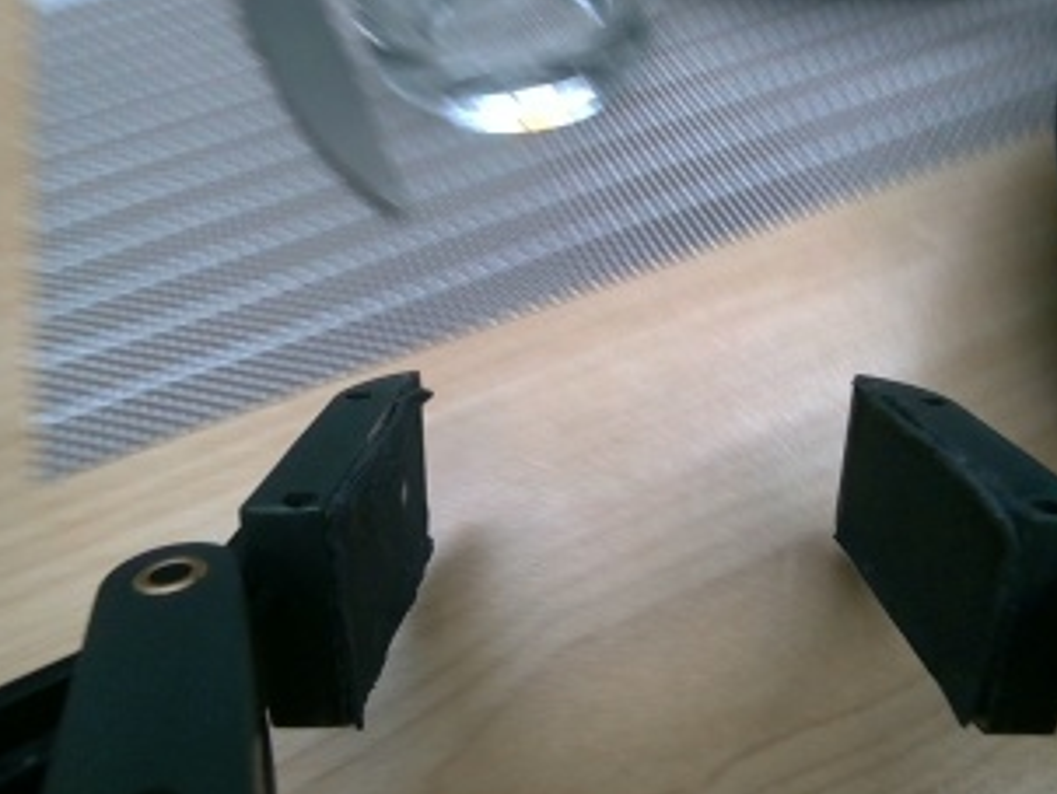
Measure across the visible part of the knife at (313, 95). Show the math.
True span: about 1.6 cm
Edges: (289, 106), (353, 78)
Span in the image = sqrt((353 - 289)^2 + (106 - 78)^2) = 70 px
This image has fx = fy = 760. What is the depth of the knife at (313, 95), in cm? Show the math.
Depth = focal length * true span / span in the image = 760 * 1.6 / 70 = 17.4 cm
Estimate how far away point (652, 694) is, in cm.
9.9
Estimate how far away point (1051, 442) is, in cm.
11.5
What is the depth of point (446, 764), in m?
0.096
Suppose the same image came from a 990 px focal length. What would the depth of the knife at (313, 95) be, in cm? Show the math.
Depth = focal length * true span / span in the image = 990 * 1.6 / 70 = 22.6 cm
